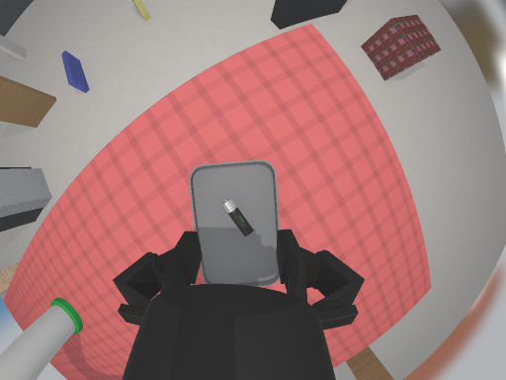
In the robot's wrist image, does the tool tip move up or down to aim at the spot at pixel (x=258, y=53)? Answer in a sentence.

It's up.

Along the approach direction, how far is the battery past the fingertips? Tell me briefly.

Looks like 10.3cm.

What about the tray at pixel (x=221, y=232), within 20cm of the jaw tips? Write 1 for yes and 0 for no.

1

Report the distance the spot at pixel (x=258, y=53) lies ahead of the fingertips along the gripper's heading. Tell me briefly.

Roughly 19.5cm ahead of the tips.

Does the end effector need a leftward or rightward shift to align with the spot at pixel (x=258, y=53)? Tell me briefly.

Looks like right.

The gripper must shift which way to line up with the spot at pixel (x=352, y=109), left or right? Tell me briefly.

Right, I think.

